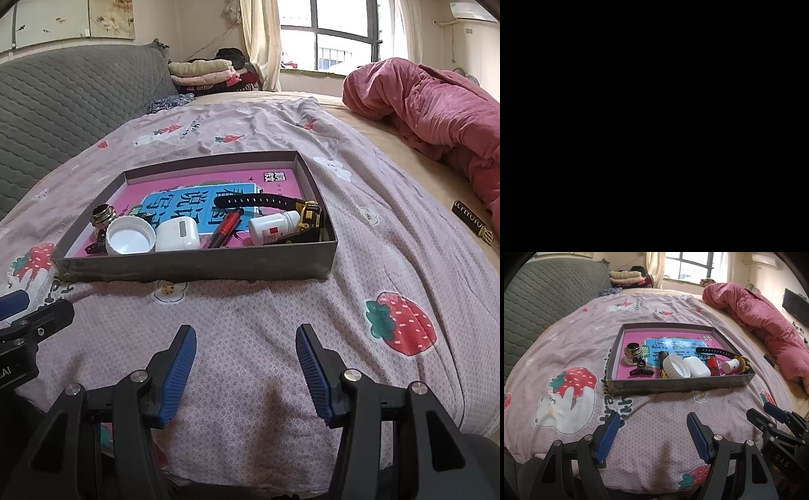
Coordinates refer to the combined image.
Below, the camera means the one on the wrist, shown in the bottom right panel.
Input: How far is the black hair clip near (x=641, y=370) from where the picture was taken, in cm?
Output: Approx. 20.7 centimetres
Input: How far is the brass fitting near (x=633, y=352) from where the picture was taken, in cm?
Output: Approx. 21.4 centimetres
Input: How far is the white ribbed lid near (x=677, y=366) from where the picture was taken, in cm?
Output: Approx. 18.5 centimetres
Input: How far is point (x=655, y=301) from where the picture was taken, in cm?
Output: Approx. 60.2 centimetres
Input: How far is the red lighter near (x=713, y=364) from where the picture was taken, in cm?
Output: Approx. 22.1 centimetres
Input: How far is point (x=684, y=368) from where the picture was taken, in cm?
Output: Approx. 19.8 centimetres
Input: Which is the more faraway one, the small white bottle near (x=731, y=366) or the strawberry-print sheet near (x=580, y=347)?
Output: The strawberry-print sheet
